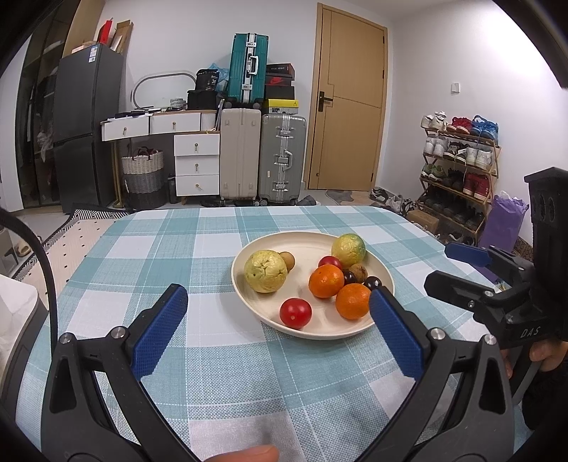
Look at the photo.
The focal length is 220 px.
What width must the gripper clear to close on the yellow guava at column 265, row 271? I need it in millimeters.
Around 56 millimeters, I'd say.
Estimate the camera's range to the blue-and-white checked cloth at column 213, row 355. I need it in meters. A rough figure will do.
I'd say 0.19 meters.
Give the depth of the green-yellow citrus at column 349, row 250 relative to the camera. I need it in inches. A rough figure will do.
The camera is 13 inches from the green-yellow citrus at column 349, row 250.
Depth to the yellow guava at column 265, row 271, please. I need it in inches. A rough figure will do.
10 inches.
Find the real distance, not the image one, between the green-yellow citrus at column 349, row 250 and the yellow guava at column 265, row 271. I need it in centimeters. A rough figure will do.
That's roughly 14 centimeters.
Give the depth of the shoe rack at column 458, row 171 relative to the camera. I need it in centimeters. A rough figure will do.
Approximately 144 centimeters.
